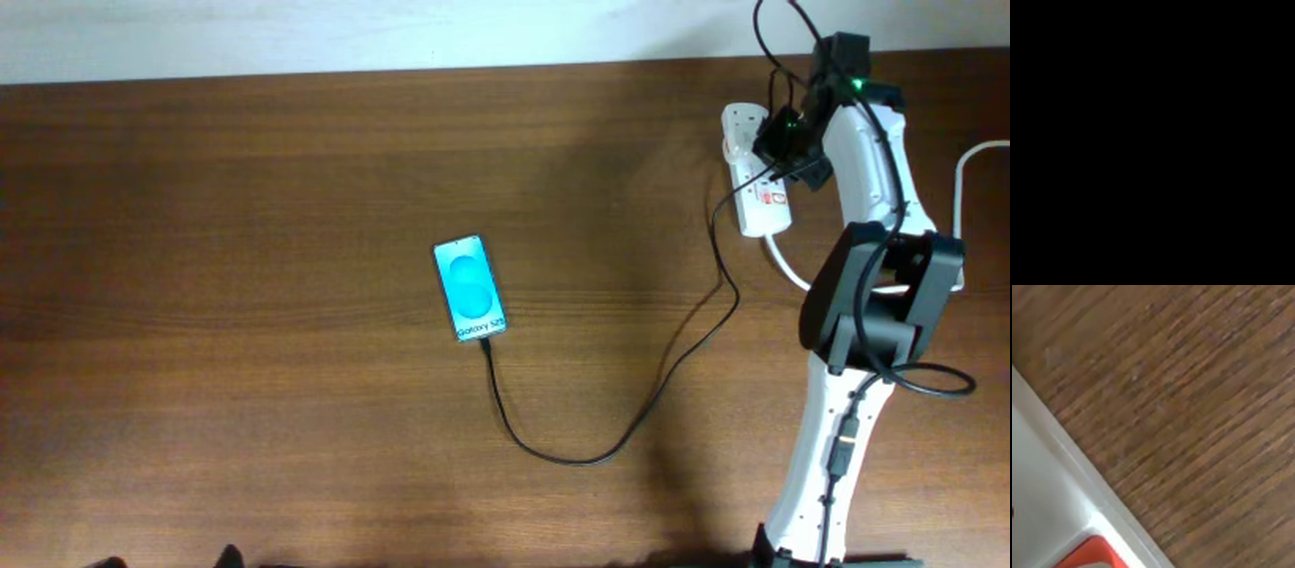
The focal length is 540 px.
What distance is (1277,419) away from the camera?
0.116m

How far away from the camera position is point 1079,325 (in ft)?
0.382

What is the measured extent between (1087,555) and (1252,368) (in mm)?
51

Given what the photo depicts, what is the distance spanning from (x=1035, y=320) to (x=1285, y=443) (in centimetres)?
6.0

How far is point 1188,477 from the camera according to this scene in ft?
0.391

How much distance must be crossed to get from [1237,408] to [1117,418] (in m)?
0.026

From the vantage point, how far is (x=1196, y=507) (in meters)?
0.120

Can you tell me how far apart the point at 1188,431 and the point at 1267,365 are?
2.1 centimetres

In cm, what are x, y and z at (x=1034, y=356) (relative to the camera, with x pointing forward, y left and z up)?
(11.7, 2.7, 1.5)

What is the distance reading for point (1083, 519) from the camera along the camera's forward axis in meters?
0.099

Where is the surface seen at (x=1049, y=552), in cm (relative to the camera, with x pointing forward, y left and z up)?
(9.8, 1.9, -2.3)

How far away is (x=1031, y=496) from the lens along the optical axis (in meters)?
0.097

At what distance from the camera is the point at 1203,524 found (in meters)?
0.120

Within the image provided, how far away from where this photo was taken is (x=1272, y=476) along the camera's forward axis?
0.388 ft

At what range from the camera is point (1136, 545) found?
10.6cm

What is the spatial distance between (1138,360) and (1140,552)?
4.1 cm

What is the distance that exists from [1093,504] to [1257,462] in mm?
38

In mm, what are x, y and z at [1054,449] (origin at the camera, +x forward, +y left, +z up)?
(101, 19, -4)
